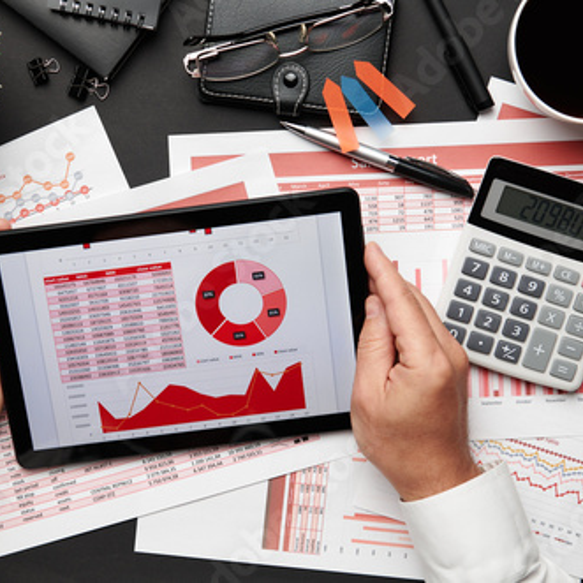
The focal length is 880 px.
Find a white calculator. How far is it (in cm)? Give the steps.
Position in the image: (538, 273)
Opposite edges: (508, 374), (564, 178)
Size in the image = sqrt((564 - 508)**2 + (374 - 178)**2) = 204 px
Physical size ~ 13.8 cm
Distance = focal length * physical size / size in the image = 880 * 13.8 / 204 = 59.5 cm
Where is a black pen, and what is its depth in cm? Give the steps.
Position in the image: (390, 162)
Opposite edges: (280, 122), (472, 191)
Size in the image = sqrt((472 - 280)**2 + (191 - 122)**2) = 204 px
Physical size ~ 14.0 cm
Distance = focal length * physical size / size in the image = 880 * 14.0 / 204 = 60.4 cm
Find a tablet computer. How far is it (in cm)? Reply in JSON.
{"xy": [178, 326], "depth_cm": 59.8}
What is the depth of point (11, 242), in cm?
58.4
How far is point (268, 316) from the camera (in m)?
0.596
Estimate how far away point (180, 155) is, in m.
0.618
